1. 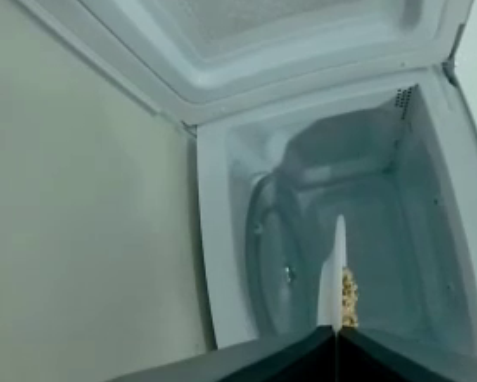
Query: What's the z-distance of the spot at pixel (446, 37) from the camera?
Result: 13.0 centimetres from the camera.
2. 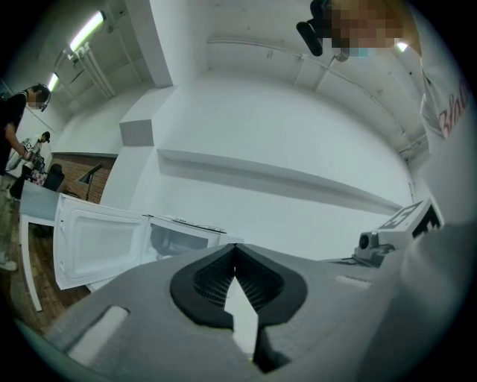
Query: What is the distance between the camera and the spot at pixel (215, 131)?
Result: About 81.6 centimetres from the camera.
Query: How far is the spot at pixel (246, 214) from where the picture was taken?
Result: Roughly 80.6 centimetres from the viewpoint.
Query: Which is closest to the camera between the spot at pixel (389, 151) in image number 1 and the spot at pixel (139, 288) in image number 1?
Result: The nearer one is the spot at pixel (139, 288) in image number 1.
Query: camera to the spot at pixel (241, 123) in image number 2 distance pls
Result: Around 85.7 centimetres.
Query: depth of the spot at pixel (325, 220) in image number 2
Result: Roughly 81.4 centimetres.
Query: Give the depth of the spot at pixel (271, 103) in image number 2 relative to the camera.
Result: 98.7 centimetres.
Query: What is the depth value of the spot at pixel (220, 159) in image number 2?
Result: Maybe 79.1 centimetres.
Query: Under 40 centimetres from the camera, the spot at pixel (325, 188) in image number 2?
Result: nope
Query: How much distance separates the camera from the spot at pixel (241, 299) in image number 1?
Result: The spot at pixel (241, 299) in image number 1 sits about 20.2 centimetres away.
